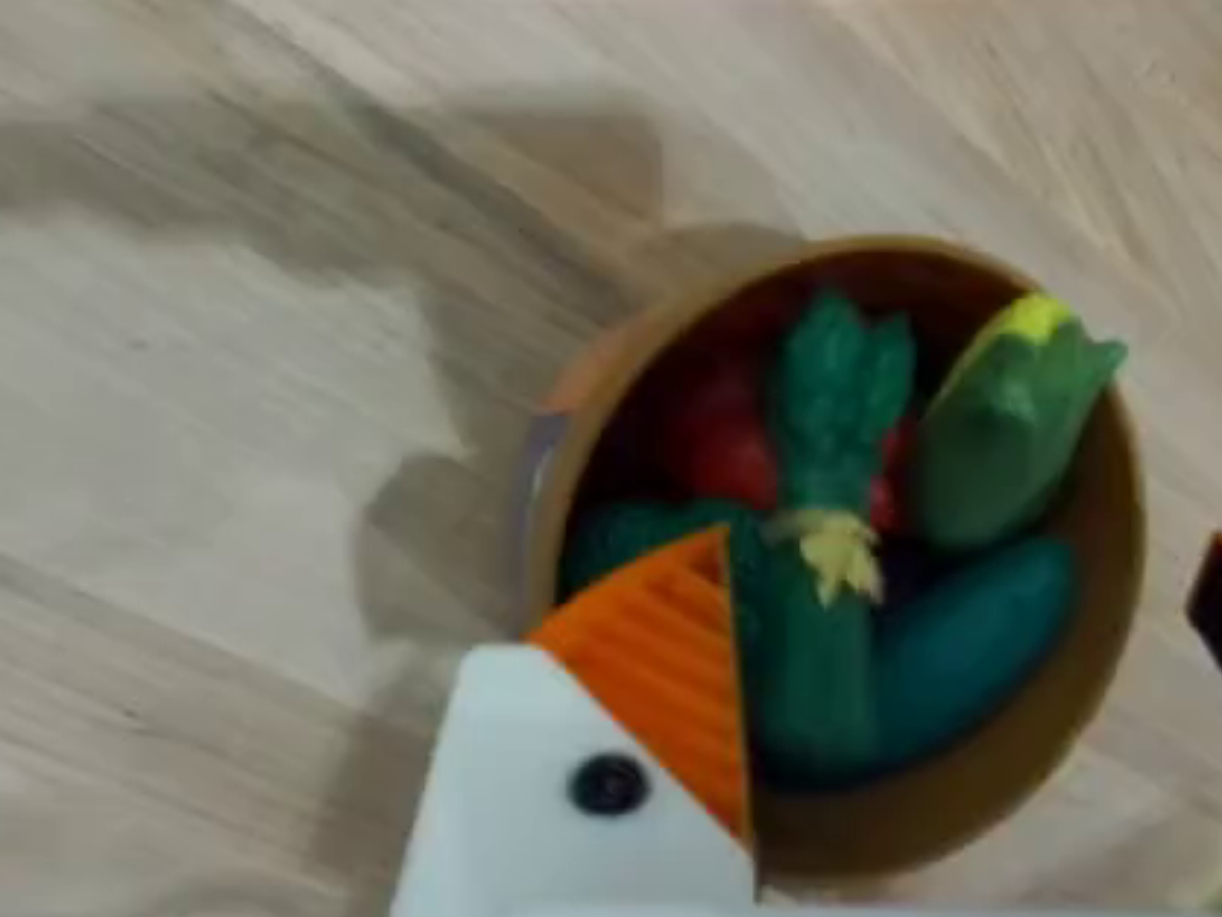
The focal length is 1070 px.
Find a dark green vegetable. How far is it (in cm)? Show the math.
Position in the image: (824, 566)
Opposite edges: (804, 777), (847, 304)
Apparent size = √((847 − 804)² + (777 − 304)²) = 475 px
Actual size ≈ 10.4 cm
Distance from the camera = focal length × actual size / apparent size = 1070 × 10.4 / 475 = 23.4 cm
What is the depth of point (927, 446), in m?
0.241
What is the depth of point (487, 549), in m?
0.289
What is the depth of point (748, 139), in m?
0.296
